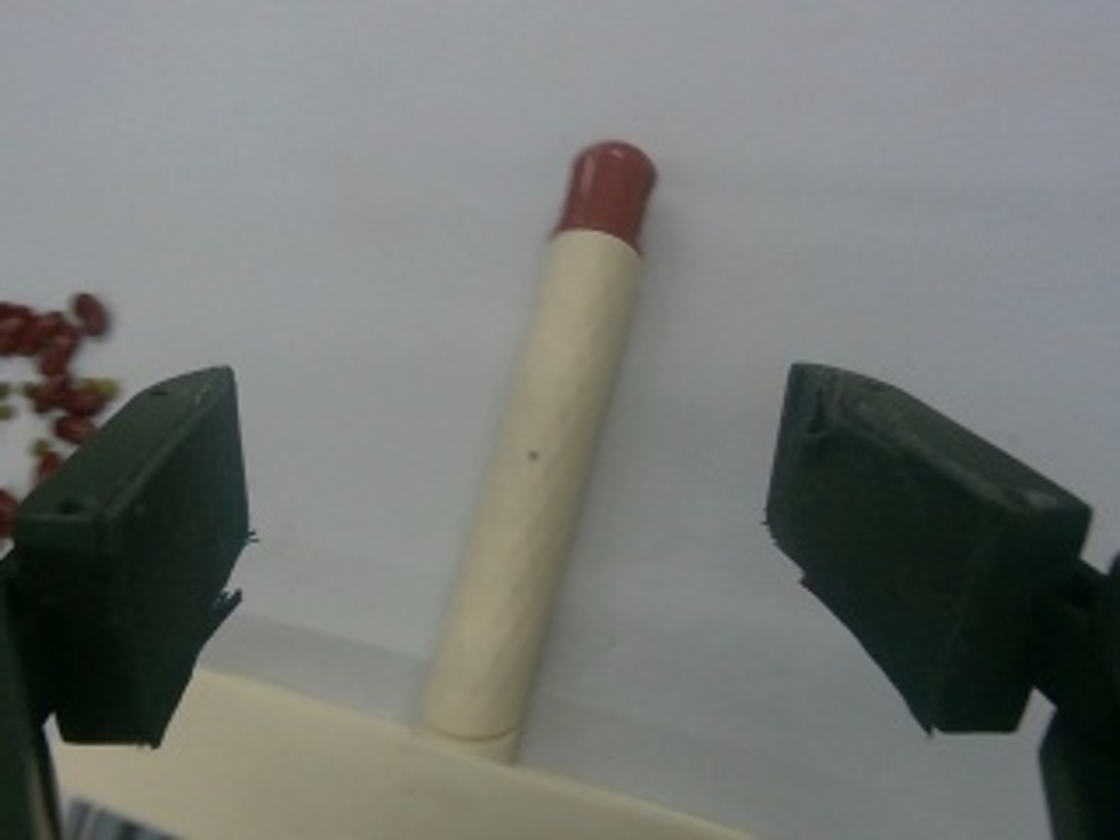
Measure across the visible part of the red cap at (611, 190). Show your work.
True size: about 1.8 cm
Edges: (573, 181), (644, 199)
Size in the image = sqrt((644 - 573)^2 + (199 - 181)^2) = 73 px
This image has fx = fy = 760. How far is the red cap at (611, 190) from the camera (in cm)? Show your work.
Distance from the camera = focal length * true size / size in the image = 760 * 1.8 / 73 = 18.7 cm
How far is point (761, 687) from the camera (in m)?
0.150
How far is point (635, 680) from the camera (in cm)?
15.6
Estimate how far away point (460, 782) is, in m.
0.146
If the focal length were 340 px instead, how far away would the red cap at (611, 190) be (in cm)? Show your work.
Distance from the camera = focal length * true size / size in the image = 340 * 1.8 / 73 = 8.4 cm
